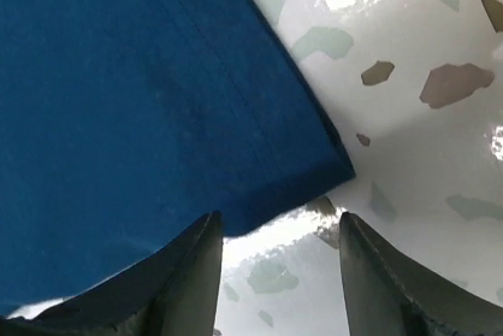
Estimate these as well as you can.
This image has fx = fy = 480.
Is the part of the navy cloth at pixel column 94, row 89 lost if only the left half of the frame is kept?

no

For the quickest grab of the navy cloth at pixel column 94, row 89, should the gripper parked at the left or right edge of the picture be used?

left

